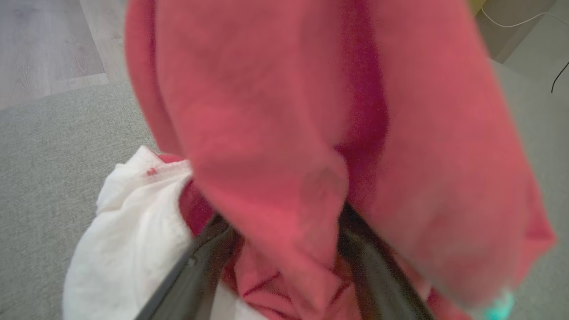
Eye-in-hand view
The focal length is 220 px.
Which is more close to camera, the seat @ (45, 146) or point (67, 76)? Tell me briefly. The seat @ (45, 146) is closer.
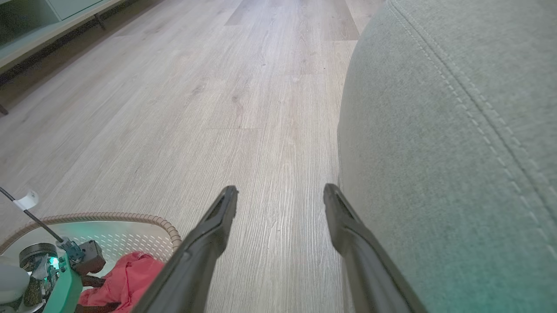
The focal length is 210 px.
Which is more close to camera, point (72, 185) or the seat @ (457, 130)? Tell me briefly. The seat @ (457, 130) is closer.
